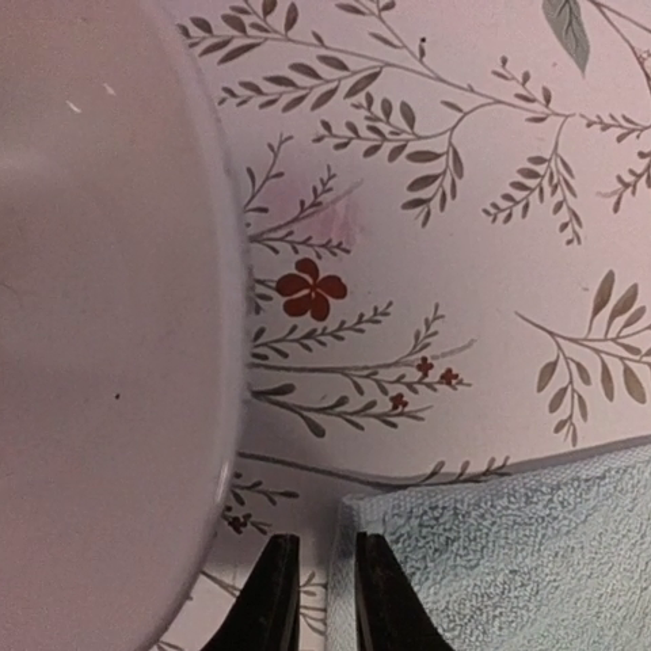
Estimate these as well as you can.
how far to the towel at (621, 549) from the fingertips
9.4 centimeters
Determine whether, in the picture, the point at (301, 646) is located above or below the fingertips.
Below
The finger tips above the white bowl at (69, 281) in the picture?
No
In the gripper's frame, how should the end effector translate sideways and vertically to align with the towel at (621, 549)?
Right 9.0 centimeters; down 2.4 centimeters
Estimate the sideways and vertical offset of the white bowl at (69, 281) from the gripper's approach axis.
Left 5.8 centimeters; up 5.5 centimeters
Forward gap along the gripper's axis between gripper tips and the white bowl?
2.5 centimeters
